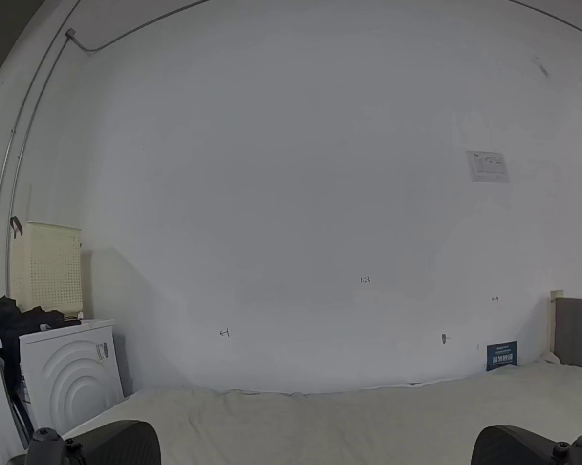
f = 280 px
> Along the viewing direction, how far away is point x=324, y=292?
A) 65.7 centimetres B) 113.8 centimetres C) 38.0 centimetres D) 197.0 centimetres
B) 113.8 centimetres
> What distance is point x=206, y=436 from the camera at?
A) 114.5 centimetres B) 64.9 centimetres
B) 64.9 centimetres
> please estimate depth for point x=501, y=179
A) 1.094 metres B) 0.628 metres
A) 1.094 metres
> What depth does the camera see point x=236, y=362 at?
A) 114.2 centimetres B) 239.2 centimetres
A) 114.2 centimetres
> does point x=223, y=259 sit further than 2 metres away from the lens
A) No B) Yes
A) No
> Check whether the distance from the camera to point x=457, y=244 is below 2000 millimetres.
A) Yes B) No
A) Yes
